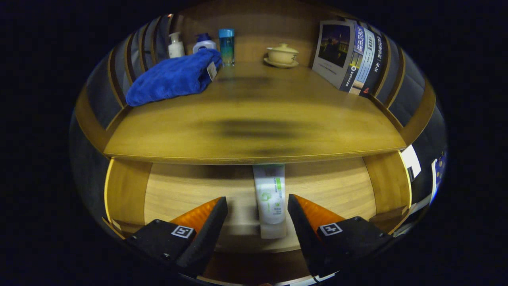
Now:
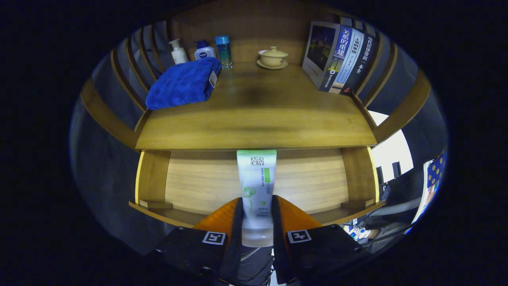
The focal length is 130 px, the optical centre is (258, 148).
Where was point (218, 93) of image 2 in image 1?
[216, 88]
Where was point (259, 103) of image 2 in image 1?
[275, 96]
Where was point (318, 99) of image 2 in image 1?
[338, 99]
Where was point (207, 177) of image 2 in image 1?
[197, 202]
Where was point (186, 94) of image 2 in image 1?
[174, 81]
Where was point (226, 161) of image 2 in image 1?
[223, 180]
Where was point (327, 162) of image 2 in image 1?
[351, 176]
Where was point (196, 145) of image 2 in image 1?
[176, 151]
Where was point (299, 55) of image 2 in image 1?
[308, 57]
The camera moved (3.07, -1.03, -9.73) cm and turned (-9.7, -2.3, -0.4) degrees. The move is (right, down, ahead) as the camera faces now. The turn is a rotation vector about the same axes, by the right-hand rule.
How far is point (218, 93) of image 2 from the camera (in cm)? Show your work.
Same point in image 1: (216, 88)
Lens distortion: too large to triangulate
Estimated depth ≈ 27.8 cm
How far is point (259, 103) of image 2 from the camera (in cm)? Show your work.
Same point in image 1: (275, 96)
Lens distortion: too large to triangulate
Estimated depth ≈ 25.9 cm
